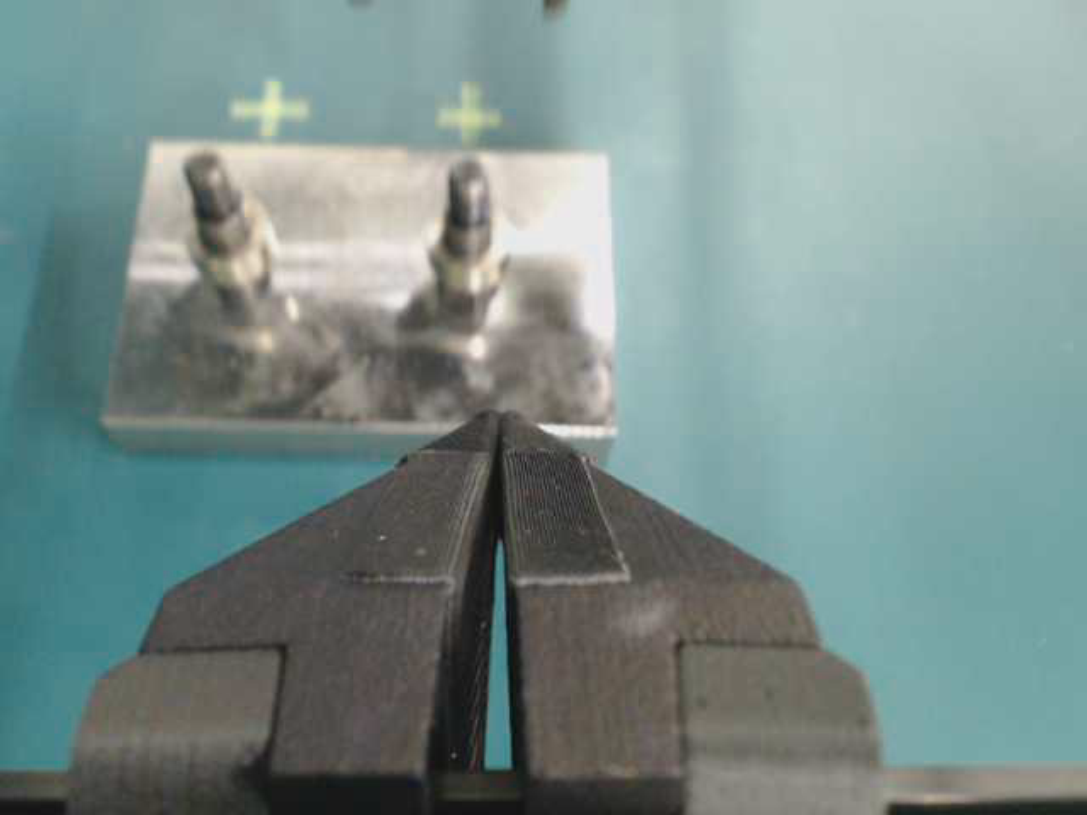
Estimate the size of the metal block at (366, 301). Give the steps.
Physical size ≈ 14.9 cm
Opposite edges: (126, 295), (613, 308)
Apparent size = sqrt((613 - 126)^2 + (308 - 295)^2) = 487 px
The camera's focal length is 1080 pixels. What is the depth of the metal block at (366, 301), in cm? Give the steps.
Distance from the camera = focal length * physical size / apparent size = 1080 * 14.9 / 487 = 33.0 cm
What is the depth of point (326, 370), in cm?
32.1
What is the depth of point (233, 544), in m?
0.319
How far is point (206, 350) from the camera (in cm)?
32.2
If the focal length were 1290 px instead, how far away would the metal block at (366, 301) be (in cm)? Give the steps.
Distance from the camera = focal length * physical size / apparent size = 1290 * 14.9 / 487 = 39.5 cm
